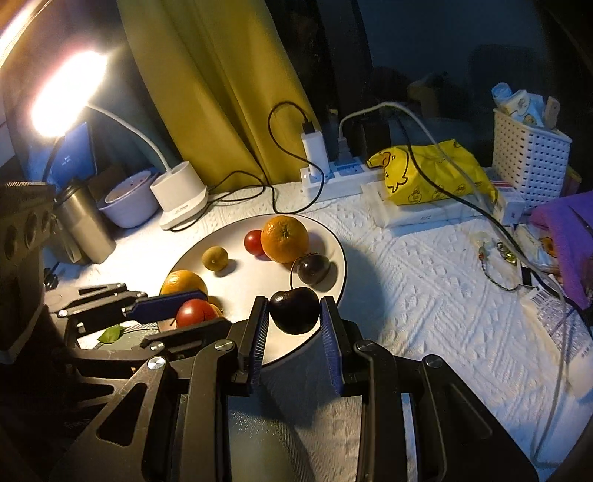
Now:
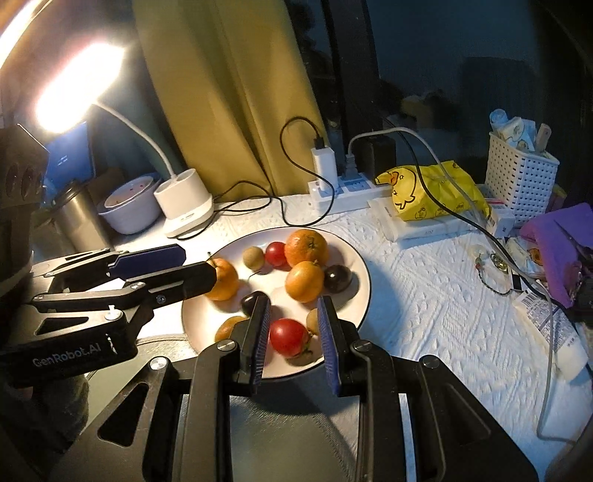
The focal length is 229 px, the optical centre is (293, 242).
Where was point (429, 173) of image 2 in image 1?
[426, 153]
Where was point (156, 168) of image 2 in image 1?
[153, 163]
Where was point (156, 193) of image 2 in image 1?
[152, 186]
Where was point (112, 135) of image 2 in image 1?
[111, 132]
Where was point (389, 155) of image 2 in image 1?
[382, 137]
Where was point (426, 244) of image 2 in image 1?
[423, 231]
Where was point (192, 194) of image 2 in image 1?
[186, 186]
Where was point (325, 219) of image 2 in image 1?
[315, 206]
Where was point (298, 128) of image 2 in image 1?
[285, 114]
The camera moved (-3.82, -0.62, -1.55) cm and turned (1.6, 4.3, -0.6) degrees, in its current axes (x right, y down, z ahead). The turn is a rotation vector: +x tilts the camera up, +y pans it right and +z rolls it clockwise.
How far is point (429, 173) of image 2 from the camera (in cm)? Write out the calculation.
Match in image 1: (426, 153)
Lens distortion: too large to triangulate
Depth ~ 23.6 cm
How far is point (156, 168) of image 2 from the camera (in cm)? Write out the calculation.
Match in image 1: (153, 163)
Lens distortion: too large to triangulate
Depth ~ 36.7 cm
